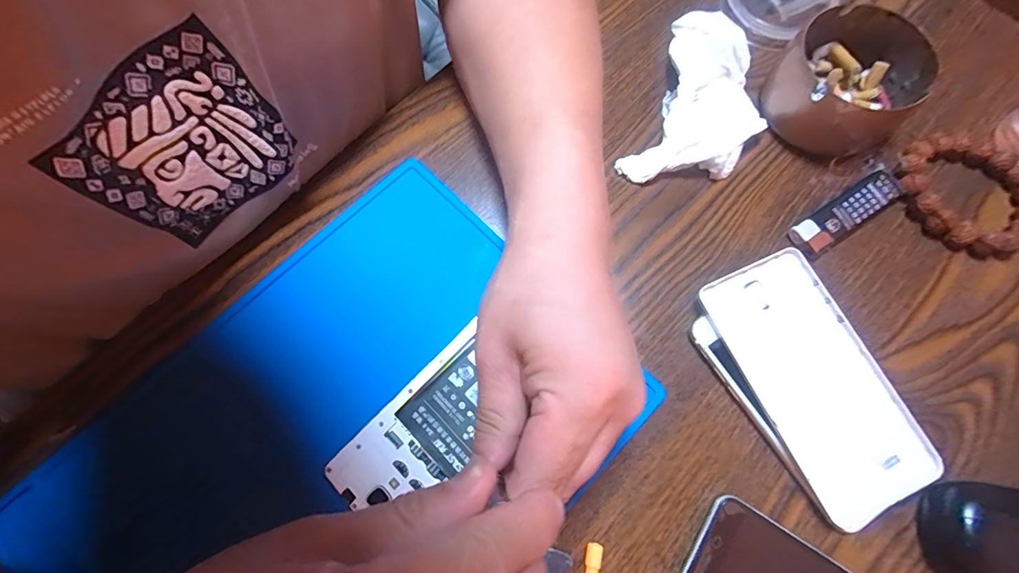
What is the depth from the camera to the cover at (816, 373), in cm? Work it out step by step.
Opposite edges: (732, 272), (890, 507)
Actual size across the view: about 16.6 cm
Size in the image = sqrt((890 - 732)^2 + (507 - 272)^2) = 283 px
Focal length: about 450 px
Depth = focal length * actual size / size in the image = 450 * 16.6 / 283 = 26.4 cm
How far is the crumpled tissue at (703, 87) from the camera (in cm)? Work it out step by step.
Opposite edges: (717, 10), (646, 182)
Actual size across the view: about 13.1 cm
Size in the image = sqrt((717 - 646)^2 + (182 - 10)^2) = 186 px
Depth = focal length * actual size / size in the image = 450 * 13.1 / 186 = 31.7 cm
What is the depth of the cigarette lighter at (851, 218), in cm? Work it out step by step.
Opposite edges: (795, 247), (895, 177)
Actual size across the view: about 8.0 cm
Size in the image = sqrt((895 - 795)^2 + (247 - 177)^2) = 122 px
Depth = focal length * actual size / size in the image = 450 * 8.0 / 122 = 29.5 cm
